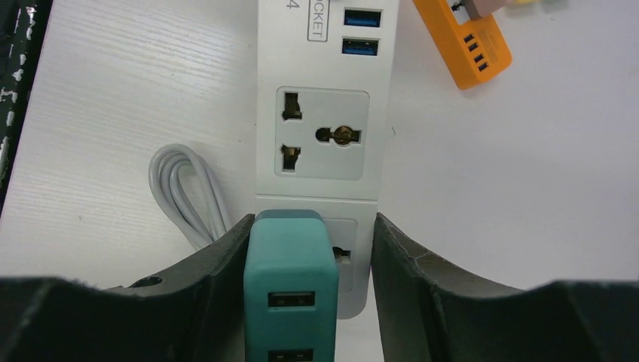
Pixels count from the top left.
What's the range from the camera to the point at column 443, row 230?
around 35.0 cm
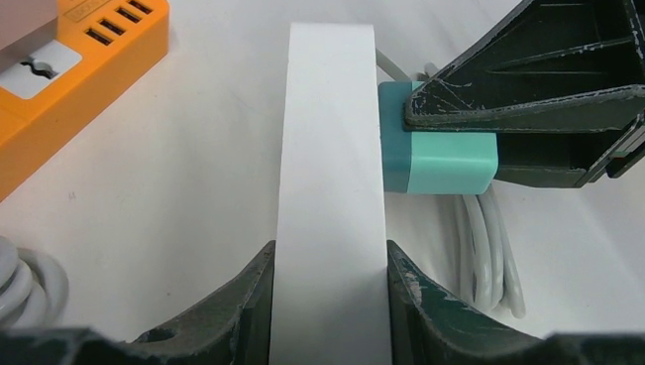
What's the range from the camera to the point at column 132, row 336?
around 17.4 cm
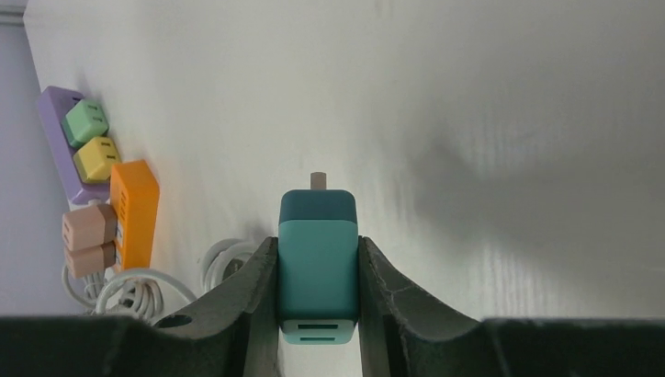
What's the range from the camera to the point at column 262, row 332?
around 8.0 cm
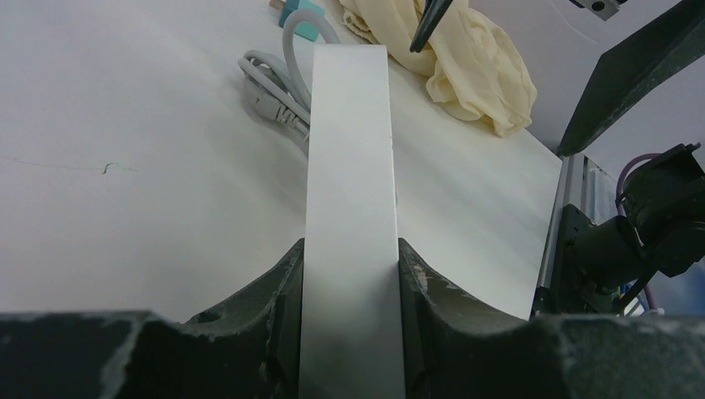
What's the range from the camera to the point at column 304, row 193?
around 28.0 cm
